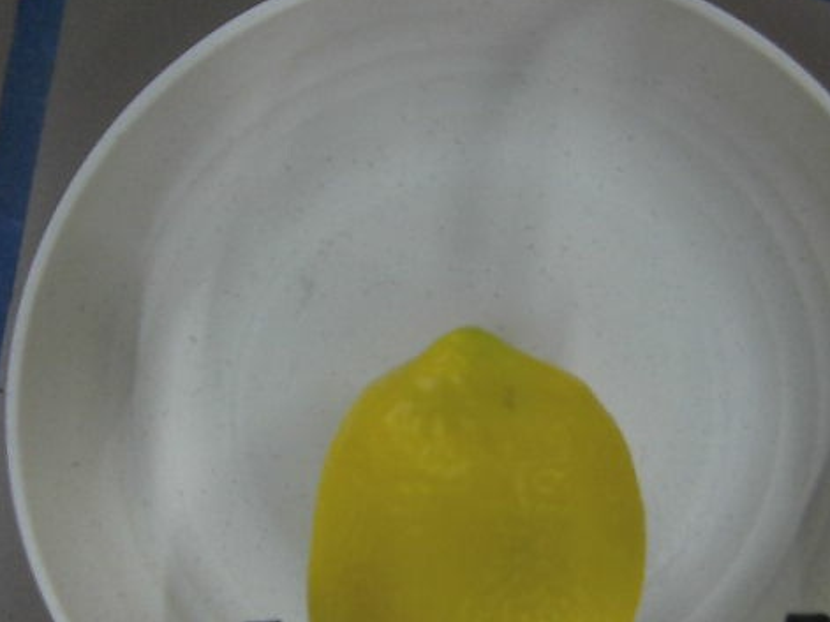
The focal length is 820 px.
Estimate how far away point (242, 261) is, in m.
0.185
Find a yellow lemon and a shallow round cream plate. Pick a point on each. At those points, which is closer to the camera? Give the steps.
Yellow lemon: at (478, 557), depth ≈ 13.5 cm
Shallow round cream plate: at (541, 148), depth ≈ 18.4 cm
Depths: 13.5 < 18.4
Closer to the camera: yellow lemon
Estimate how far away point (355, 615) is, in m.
0.143
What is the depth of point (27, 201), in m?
0.186
